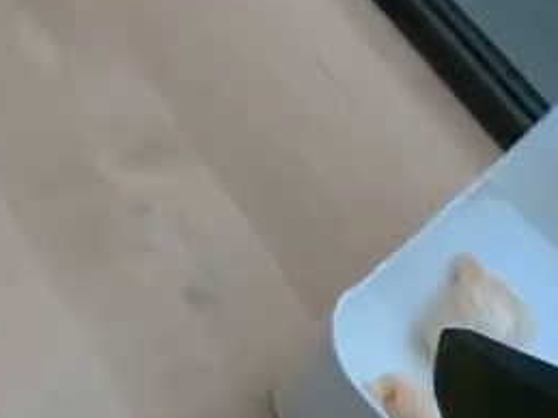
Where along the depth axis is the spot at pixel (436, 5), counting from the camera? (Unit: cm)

Looks like 42 cm.

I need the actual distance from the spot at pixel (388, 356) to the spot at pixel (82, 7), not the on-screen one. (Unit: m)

Around 0.23 m.

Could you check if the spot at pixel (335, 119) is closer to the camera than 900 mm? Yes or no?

Yes.

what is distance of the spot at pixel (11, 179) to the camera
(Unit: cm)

30 cm or so.

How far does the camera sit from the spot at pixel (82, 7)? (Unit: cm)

It's roughly 36 cm from the lens.

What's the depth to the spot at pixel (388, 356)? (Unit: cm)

It's about 32 cm away.

